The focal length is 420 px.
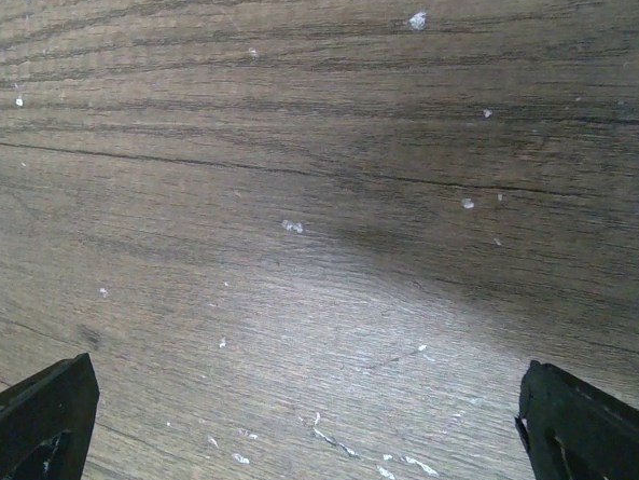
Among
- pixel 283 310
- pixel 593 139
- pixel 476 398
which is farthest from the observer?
pixel 283 310

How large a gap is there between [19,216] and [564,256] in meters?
0.247

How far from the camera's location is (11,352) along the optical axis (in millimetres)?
237

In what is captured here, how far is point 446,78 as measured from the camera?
0.126m

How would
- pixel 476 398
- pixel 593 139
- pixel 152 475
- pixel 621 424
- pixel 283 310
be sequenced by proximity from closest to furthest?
pixel 621 424
pixel 593 139
pixel 476 398
pixel 283 310
pixel 152 475

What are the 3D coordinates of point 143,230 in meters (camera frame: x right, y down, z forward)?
(-0.077, -0.004, 0.183)

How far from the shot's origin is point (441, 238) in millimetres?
134

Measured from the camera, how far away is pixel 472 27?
122mm

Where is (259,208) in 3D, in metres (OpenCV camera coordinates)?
(-0.023, -0.012, 0.159)

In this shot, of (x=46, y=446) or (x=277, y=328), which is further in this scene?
(x=277, y=328)

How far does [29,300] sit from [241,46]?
0.588 feet

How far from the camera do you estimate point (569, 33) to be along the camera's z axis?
0.113 m

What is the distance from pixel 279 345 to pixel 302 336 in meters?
0.011

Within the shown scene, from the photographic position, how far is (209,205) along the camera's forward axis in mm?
167

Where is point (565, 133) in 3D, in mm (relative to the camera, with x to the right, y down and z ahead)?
(68, -30, 116)

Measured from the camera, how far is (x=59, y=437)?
0.079 m

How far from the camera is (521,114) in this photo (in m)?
0.120

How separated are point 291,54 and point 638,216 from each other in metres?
0.116

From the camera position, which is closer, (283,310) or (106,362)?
(283,310)

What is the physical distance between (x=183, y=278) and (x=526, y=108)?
142 millimetres

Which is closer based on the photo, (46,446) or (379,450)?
(46,446)

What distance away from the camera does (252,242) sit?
0.162 m

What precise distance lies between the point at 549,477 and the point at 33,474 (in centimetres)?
10.0
